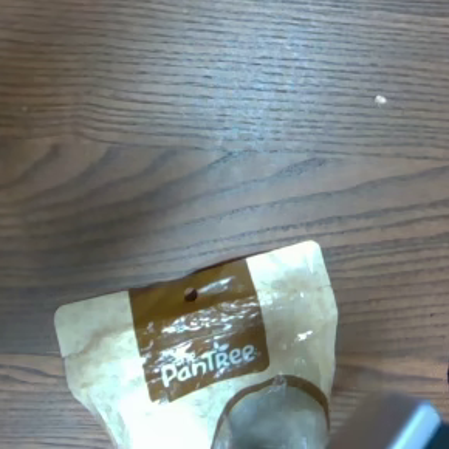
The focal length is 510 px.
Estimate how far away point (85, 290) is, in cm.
28.3
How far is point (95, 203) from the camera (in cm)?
27.7
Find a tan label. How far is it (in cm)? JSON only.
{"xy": [198, 311], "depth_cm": 27.4}
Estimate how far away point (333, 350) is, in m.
0.299
